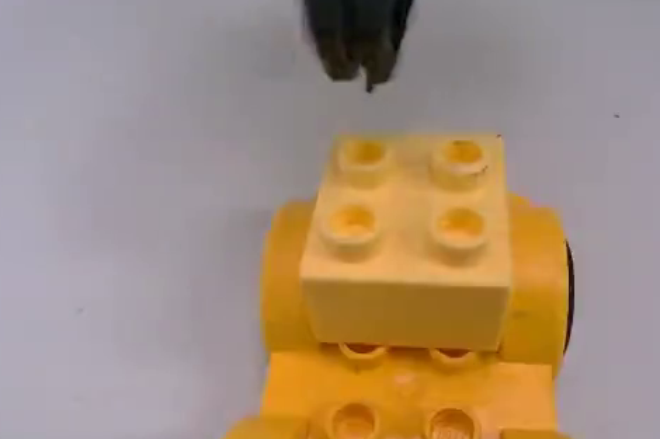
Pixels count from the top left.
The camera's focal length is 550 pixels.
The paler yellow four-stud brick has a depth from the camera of 0.085 metres.
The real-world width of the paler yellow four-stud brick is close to 0.033 metres.
